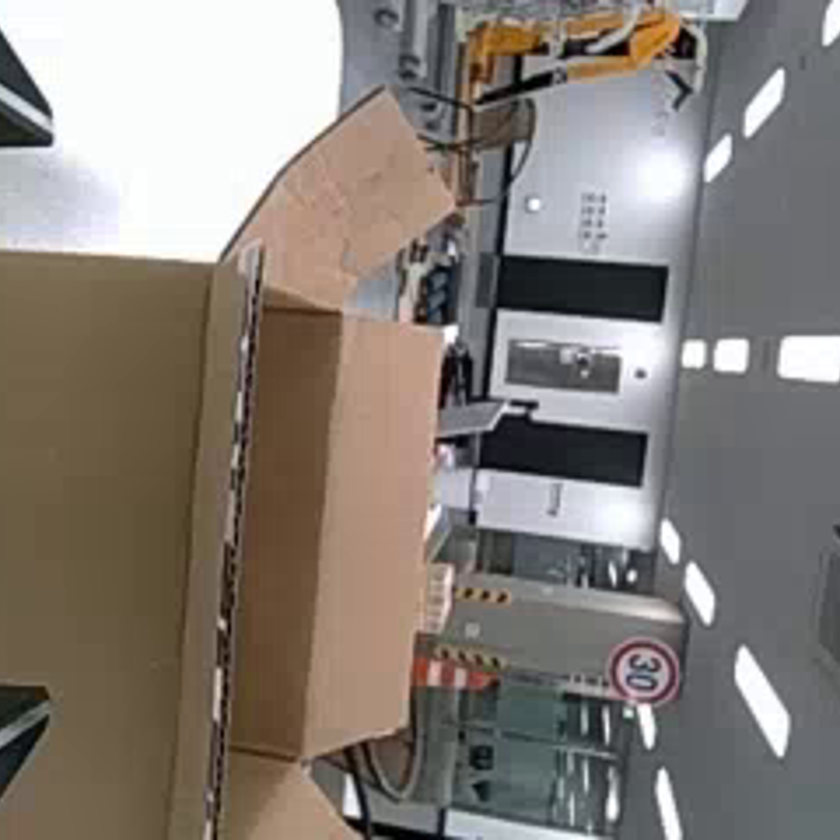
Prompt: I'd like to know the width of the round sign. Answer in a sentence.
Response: Side to side, the width of the round sign is about 44 centimeters.

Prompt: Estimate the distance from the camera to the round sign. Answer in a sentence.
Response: The round sign is at a depth of 488 centimeters.

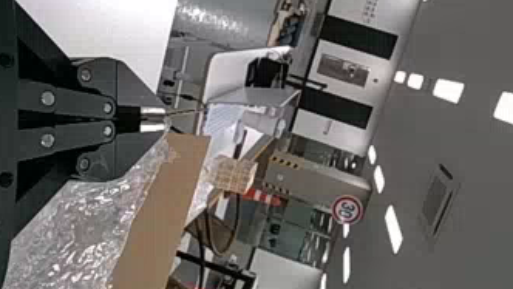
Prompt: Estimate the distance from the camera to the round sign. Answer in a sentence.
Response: The round sign is at a depth of 501 centimeters.

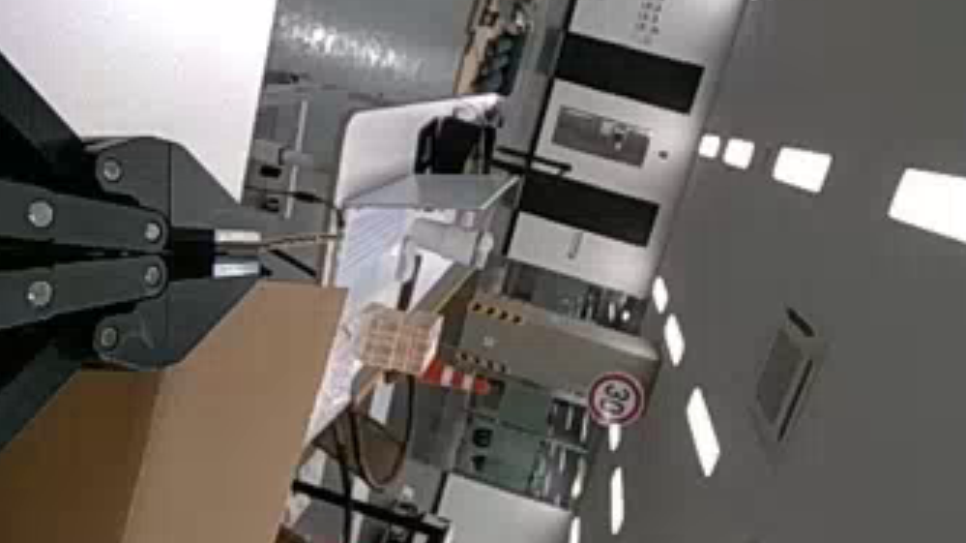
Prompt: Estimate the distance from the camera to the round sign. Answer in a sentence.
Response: The round sign is at a depth of 503 centimeters.

